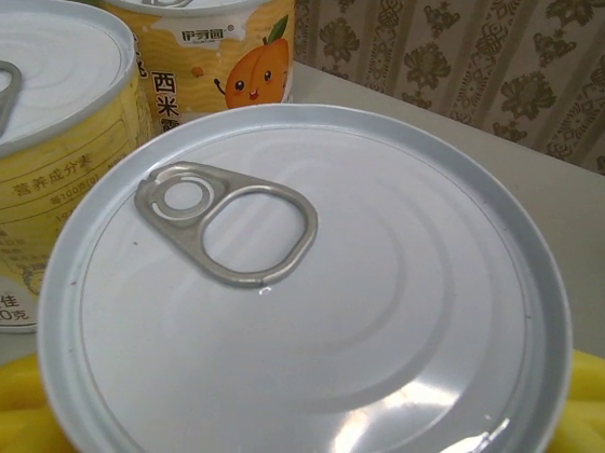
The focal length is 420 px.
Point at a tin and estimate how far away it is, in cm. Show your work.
Position in the image: (290, 277)
Endpoints: (46, 278), (560, 278)
Size in pixels = 560 − 46 = 514 px
Actual size ≈ 7.3 cm
Distance = focal length × actual size / size in pixels = 420 × 7.3 / 514 = 6.0 cm
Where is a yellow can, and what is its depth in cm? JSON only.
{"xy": [207, 4], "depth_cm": 13.2}
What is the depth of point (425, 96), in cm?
64.0
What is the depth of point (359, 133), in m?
0.086
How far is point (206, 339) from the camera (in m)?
0.055
